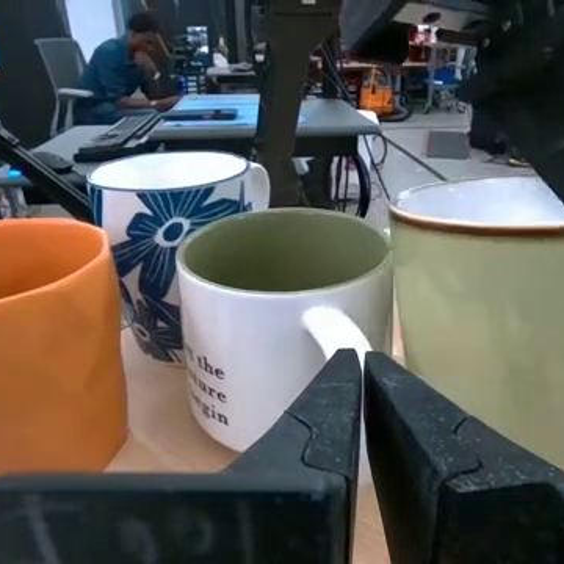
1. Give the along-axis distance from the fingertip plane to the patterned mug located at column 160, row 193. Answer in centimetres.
About 13.1 centimetres, forward only.
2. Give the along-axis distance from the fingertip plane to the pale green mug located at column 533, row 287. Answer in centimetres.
About 3.0 centimetres, forward only.
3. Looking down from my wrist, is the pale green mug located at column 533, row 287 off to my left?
Nope
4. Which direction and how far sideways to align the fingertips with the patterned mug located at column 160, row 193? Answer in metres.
Looks like 0.079 metres left.
